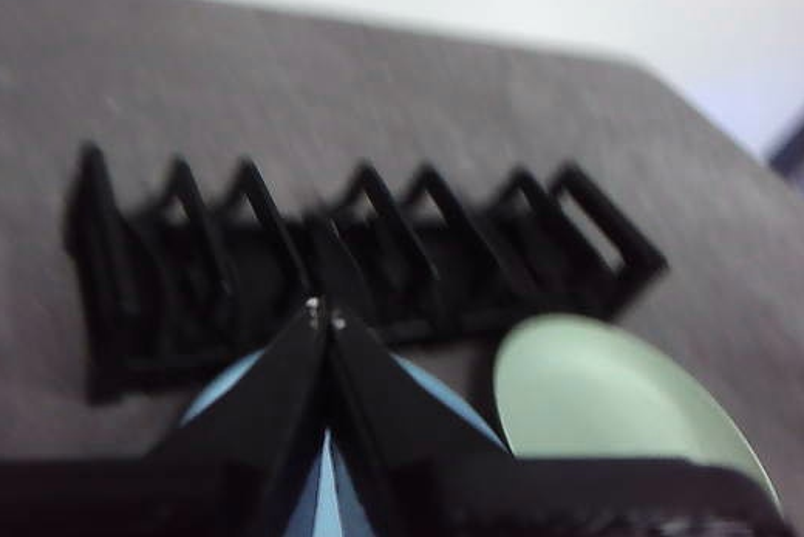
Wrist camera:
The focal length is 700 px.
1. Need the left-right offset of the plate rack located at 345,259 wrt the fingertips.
right 1.4 cm
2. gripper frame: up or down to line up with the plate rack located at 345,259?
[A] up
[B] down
B
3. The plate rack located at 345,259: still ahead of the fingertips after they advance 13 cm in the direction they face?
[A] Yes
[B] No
A
